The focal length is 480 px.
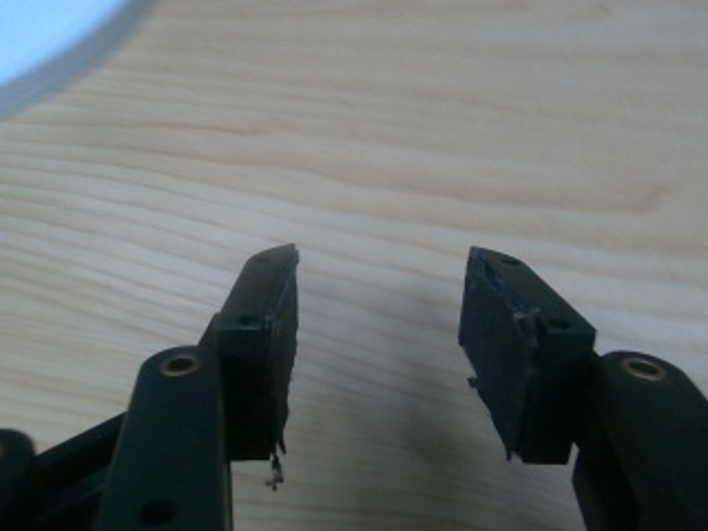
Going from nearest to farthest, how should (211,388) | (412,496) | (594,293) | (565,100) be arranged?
(211,388) < (412,496) < (594,293) < (565,100)

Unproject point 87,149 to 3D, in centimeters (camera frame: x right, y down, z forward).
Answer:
(-10.0, -4.4, 17.6)

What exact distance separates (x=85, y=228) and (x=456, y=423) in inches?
5.12

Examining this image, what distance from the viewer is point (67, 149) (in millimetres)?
176

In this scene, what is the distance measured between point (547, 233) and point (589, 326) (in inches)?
3.19

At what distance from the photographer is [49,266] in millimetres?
147

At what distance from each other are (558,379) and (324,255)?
0.280ft

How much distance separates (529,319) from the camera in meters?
0.076

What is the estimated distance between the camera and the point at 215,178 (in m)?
0.165

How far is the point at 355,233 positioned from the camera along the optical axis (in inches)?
5.91

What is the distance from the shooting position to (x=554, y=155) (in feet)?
0.538

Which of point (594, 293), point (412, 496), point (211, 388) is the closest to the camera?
point (211, 388)

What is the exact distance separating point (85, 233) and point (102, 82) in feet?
0.265

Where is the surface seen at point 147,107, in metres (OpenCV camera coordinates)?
(-0.082, -0.063, 0.187)

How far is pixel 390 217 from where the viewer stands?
0.153 meters

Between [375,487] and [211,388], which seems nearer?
[211,388]

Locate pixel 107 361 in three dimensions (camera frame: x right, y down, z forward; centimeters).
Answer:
(-6.8, 2.6, 12.9)

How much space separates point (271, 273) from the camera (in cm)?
9.0

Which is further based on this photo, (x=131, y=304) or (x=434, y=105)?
(x=434, y=105)

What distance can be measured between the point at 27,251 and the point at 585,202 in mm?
179

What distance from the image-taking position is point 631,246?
0.145 m

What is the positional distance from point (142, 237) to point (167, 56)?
0.098 m

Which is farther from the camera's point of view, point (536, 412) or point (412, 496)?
point (412, 496)
